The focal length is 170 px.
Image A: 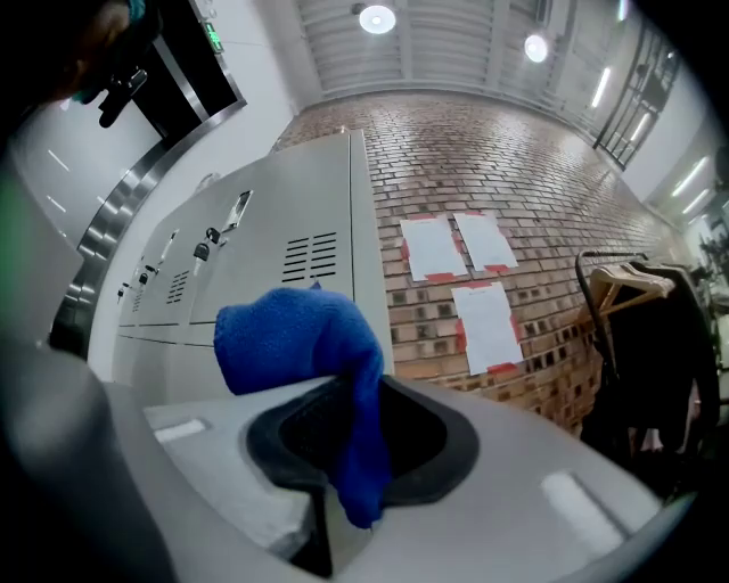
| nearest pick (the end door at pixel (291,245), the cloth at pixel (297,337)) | the cloth |
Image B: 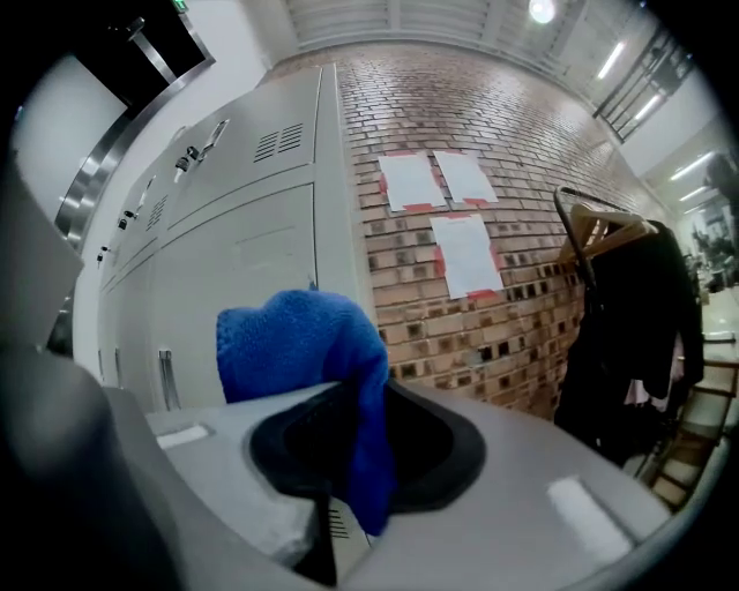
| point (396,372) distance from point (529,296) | 57.3 centimeters |
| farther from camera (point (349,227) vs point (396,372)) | point (396,372) |
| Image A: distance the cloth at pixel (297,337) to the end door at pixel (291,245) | 15.9 centimeters |
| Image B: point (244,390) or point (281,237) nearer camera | point (244,390) |
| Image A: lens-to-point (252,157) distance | 114.1 centimeters |
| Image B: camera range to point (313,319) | 9.4 centimeters |
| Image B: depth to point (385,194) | 61.8 centimeters |
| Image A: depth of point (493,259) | 60.8 centimeters |
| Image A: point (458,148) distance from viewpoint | 96.5 centimeters |
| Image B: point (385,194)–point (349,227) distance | 58.8 centimeters |
